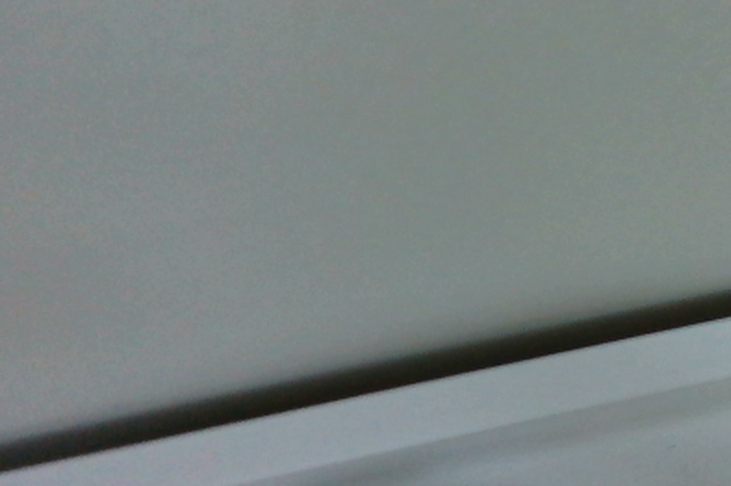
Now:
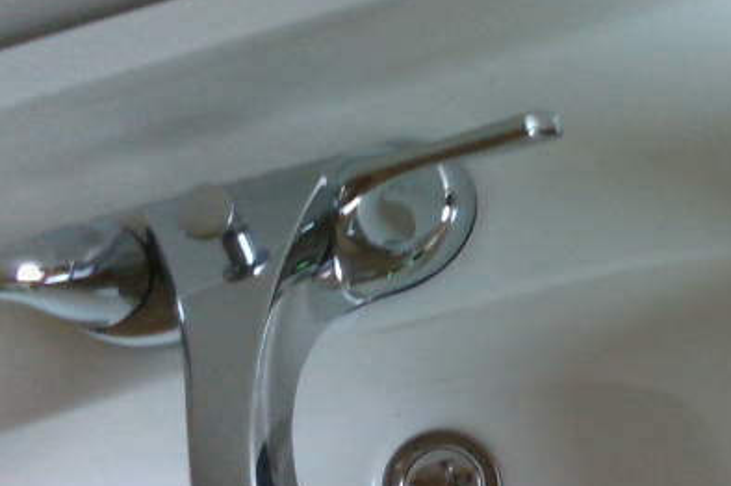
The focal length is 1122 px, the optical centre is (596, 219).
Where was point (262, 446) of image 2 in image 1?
out of view
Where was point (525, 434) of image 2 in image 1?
out of view
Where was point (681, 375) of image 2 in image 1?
out of view
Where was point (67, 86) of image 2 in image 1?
[265, 478]
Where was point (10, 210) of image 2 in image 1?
out of view
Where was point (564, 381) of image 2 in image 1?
out of view
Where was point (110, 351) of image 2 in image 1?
out of view
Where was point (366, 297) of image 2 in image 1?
out of view
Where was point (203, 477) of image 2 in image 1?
out of view
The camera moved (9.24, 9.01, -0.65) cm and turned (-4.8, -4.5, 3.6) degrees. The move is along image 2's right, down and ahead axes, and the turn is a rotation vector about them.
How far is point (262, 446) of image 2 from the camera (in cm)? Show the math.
Same point in image 1: out of view, so can't triangulate
Estimated depth ≈ 31.2 cm
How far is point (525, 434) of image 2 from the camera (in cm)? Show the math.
Same point in image 1: out of view, so can't triangulate
Estimated depth ≈ 36.9 cm
